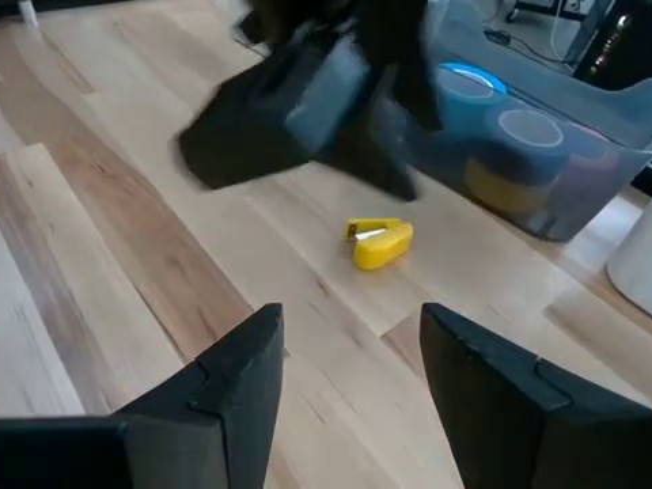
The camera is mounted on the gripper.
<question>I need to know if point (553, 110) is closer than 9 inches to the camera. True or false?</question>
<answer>false</answer>
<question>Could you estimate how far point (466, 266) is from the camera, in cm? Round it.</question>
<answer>Looks like 28 centimeters.</answer>
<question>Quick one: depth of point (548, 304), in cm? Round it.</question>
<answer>Close to 26 centimeters.</answer>
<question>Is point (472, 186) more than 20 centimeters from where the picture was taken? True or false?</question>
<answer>true</answer>
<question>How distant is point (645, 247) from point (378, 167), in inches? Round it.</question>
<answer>My estimate is 7 inches.</answer>
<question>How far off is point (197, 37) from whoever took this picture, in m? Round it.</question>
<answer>Roughly 0.45 meters.</answer>
